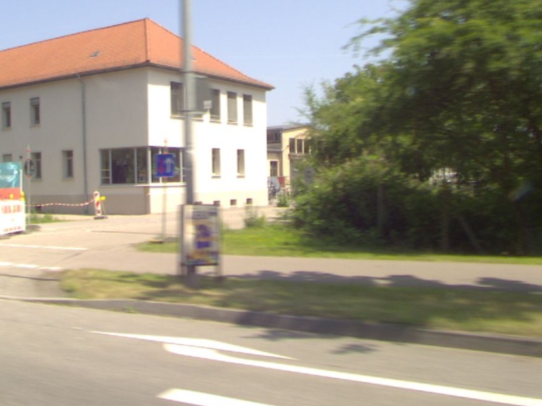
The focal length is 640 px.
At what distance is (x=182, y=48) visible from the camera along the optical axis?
9.34 meters

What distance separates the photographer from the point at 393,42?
13.6 m

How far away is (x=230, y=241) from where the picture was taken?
1726 centimetres

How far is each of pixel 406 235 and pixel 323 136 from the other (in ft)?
32.3

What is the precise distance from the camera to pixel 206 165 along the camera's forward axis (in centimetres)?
4090

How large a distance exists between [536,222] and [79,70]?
3015cm

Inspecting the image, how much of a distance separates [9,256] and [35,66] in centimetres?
3399

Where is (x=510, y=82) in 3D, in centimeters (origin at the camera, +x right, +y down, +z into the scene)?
(489, -241, 1426)

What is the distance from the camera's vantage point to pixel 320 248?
16.4 m

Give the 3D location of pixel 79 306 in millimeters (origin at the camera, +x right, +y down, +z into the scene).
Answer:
(-2610, 1371, 8528)

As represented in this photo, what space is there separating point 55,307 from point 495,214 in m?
15.2

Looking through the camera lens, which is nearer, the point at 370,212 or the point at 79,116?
the point at 370,212

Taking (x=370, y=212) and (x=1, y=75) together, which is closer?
(x=370, y=212)

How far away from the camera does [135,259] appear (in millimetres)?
13522

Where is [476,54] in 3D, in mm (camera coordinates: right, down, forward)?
(4006, -2852, 13564)

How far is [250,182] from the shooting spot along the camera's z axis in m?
45.7

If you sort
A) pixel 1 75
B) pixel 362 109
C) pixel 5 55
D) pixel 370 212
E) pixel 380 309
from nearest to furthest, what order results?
pixel 380 309, pixel 362 109, pixel 370 212, pixel 1 75, pixel 5 55

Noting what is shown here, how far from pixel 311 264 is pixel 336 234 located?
6093 millimetres

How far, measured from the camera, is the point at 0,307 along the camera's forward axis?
8.22 meters

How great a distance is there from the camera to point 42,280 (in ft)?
35.7

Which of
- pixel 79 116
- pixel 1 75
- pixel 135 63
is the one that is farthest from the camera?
pixel 1 75

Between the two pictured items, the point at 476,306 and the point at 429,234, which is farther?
the point at 429,234

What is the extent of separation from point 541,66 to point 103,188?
28.5 metres
